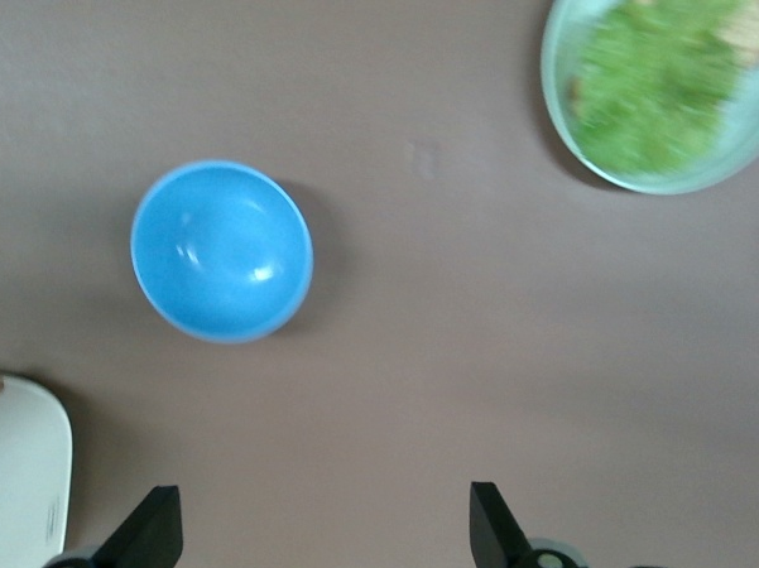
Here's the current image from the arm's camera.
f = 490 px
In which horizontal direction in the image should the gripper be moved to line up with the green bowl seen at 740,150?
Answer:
right
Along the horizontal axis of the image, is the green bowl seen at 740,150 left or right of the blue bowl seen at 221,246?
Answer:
right
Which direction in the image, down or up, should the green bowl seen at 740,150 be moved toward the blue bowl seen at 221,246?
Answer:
down
